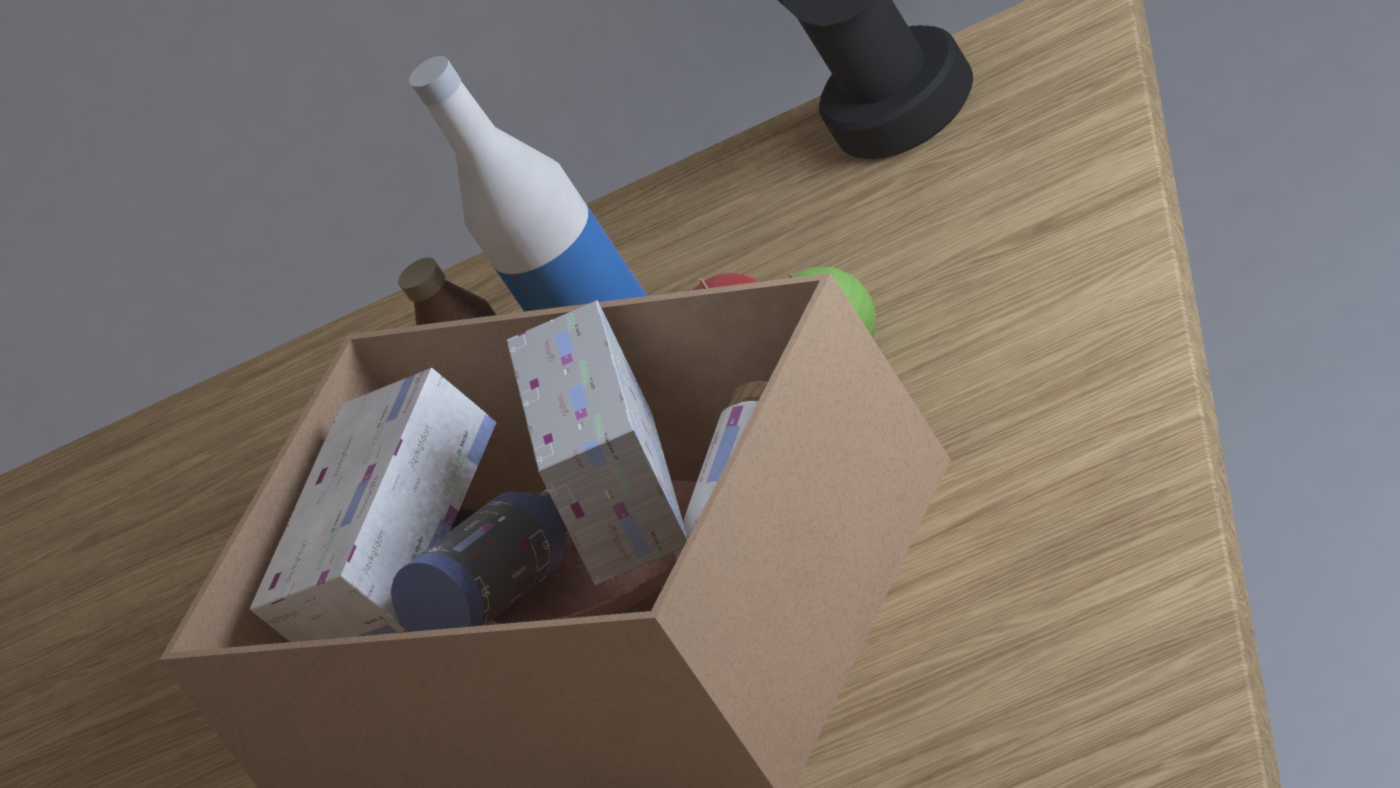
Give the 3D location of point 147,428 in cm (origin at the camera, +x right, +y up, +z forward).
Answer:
(-41.1, -2.6, 423.6)

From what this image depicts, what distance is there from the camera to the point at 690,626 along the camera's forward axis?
3461 mm

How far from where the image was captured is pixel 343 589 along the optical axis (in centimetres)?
364.5

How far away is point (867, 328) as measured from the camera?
381.4 centimetres

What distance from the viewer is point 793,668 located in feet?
11.624

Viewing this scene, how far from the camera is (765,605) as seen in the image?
3525mm

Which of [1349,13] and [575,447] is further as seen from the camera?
[1349,13]

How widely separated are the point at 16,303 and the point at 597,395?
2643mm

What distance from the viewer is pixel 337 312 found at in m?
5.793

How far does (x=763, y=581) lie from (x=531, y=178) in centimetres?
41.7

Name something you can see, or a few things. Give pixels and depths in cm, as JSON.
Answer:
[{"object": "bottle", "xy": [481, 564], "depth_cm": 363.0}]

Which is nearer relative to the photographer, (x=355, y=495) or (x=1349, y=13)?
(x=355, y=495)

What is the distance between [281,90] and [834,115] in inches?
88.67

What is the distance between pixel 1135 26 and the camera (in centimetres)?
397.9

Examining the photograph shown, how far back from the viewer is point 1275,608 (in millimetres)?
4702

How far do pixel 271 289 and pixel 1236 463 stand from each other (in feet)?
4.500

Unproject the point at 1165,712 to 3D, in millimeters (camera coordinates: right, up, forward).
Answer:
(278, -190, 3408)

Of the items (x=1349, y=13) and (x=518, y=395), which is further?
(x=1349, y=13)
